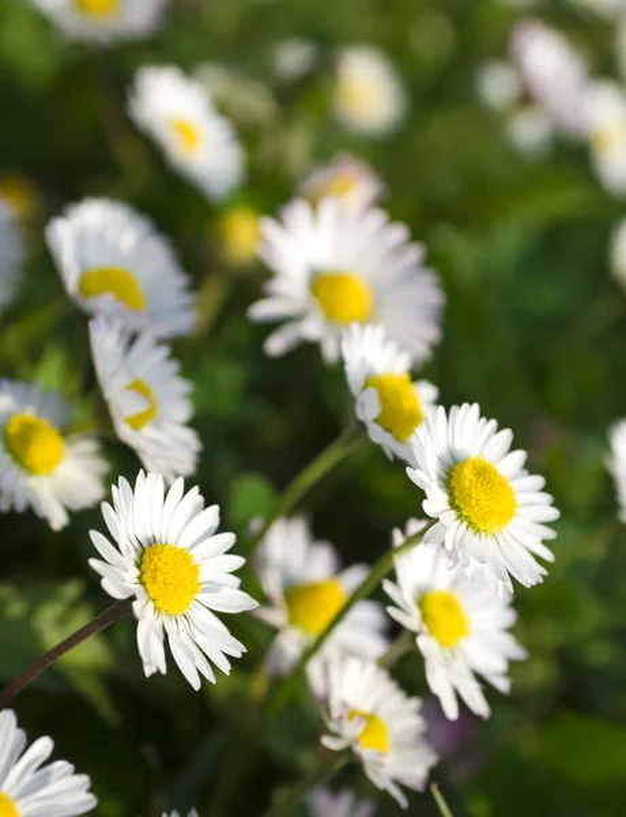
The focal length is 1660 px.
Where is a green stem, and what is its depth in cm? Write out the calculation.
Pixel: (339, 617)
Edge pixels: (266, 714), (419, 531)
Apparent span = √((419 - 266)² + (714 - 531)²) = 239 px
Actual span ≈ 2.6 cm
Distance from the camera = focal length × actual span / apparent span = 1660 × 2.6 / 239 = 18.1 cm
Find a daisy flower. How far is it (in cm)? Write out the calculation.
Pixel: (172, 575)
Edge pixels: (136, 479), (212, 681)
Apparent span = √((212 - 136)² + (681 - 479)²) = 216 px
Actual span ≈ 2.1 cm
Distance from the camera = focal length × actual span / apparent span = 1660 × 2.1 / 216 = 16.1 cm
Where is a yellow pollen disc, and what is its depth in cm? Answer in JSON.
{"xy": [482, 496], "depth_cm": 17.3}
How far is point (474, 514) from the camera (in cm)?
17.2
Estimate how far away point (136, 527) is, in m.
0.162
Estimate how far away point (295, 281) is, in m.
0.225
